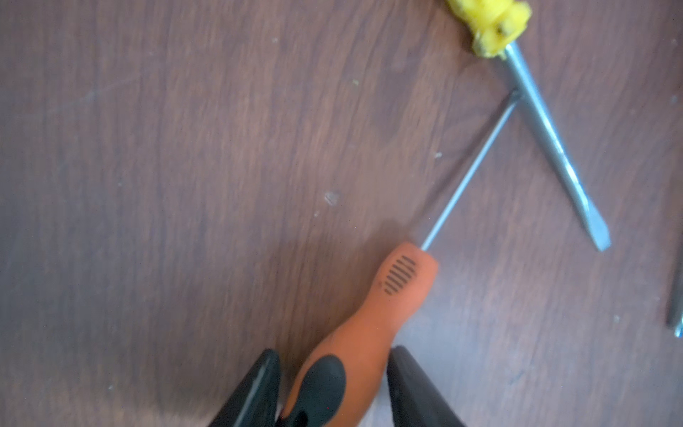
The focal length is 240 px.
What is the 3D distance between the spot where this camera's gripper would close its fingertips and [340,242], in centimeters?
4.1

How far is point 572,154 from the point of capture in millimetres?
101

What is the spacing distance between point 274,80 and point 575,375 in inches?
7.22

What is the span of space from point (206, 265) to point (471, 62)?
12.7cm

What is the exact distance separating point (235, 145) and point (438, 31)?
0.09 metres

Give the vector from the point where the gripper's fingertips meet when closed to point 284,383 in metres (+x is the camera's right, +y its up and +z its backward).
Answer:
(-0.022, -0.015, -0.006)

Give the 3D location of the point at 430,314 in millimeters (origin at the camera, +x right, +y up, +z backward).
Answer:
(40, -39, -104)

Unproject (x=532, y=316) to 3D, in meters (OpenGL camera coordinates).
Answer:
(0.089, -0.041, -0.108)

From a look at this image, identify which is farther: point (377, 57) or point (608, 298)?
point (608, 298)

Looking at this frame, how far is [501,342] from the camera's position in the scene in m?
0.11

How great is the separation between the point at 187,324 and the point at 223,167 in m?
0.06

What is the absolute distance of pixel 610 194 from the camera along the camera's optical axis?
0.10 metres

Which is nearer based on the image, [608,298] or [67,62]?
[67,62]

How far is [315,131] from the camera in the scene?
91mm

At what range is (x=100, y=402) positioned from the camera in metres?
0.10

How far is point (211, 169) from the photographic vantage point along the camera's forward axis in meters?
0.09

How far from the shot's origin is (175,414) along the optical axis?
99 mm

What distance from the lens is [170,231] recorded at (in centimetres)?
9.1

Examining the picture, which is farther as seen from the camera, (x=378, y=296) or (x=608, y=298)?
(x=608, y=298)

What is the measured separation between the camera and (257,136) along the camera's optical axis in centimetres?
9.0

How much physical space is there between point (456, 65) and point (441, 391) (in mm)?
130

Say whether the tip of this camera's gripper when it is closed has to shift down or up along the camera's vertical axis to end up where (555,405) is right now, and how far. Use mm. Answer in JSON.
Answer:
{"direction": "down", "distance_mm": 34}

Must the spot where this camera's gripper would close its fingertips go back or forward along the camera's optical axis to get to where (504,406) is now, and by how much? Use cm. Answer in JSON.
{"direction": "forward", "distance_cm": 1.7}

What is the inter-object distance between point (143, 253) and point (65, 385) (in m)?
0.06

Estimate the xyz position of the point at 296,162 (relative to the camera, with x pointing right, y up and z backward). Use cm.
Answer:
(-1.5, 2.0, -9.2)
